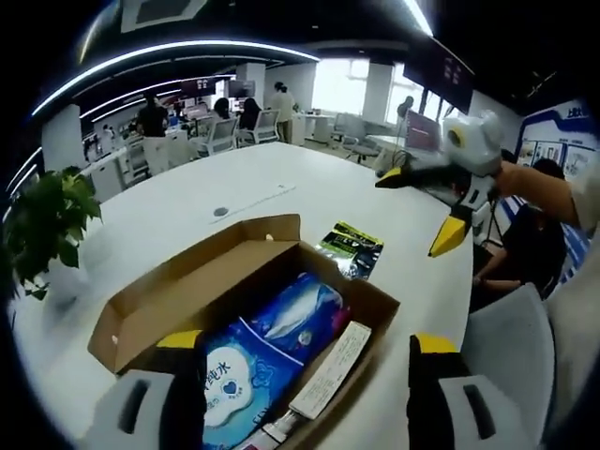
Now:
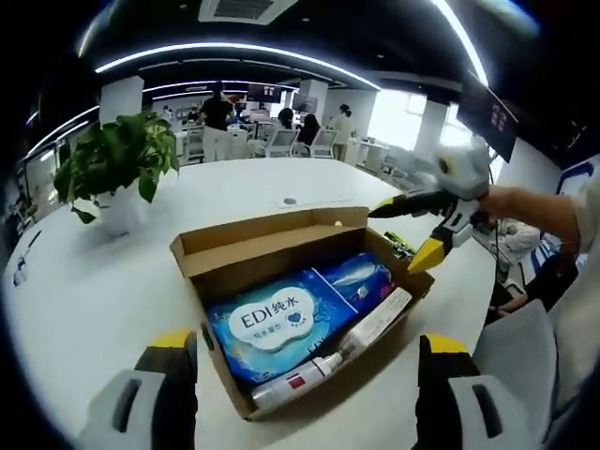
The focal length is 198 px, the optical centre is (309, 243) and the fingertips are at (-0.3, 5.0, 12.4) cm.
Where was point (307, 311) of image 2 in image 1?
[242, 378]
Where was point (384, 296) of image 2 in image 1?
[337, 333]
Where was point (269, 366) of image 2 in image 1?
[223, 438]
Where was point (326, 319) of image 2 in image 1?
[265, 384]
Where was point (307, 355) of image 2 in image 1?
[255, 426]
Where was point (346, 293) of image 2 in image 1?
[284, 346]
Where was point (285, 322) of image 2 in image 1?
[222, 395]
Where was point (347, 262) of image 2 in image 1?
[285, 291]
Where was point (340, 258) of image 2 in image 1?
[276, 287]
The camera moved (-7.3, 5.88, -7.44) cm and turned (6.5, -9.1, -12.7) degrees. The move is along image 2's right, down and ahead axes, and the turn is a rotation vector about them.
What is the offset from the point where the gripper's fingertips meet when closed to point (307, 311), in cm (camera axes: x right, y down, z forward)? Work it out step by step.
Match in image 1: (242, 378)
Lens distortion: too large to triangulate
Depth by eye ≈ 23.3 cm
Right of the camera ≈ -0.2 cm
Down from the camera ≈ 8.3 cm
Offset = (right, down, depth) - fingertips = (-0.2, 8.3, 23.3) - (-0.3, 5.0, 12.4) = (0.1, 3.3, 10.9) cm
Between the fingers? no
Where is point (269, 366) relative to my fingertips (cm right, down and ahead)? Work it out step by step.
Match in image 1: (223, 438)
Lens distortion: too large to triangulate
Depth by eye ≈ 17.8 cm
Right of the camera ≈ -4.2 cm
Down from the camera ≈ 13.0 cm
Offset = (right, down, depth) - fingertips = (-4.2, 13.0, 17.8) - (-0.3, 5.0, 12.4) = (-3.9, 8.0, 5.4) cm
Between the fingers? no
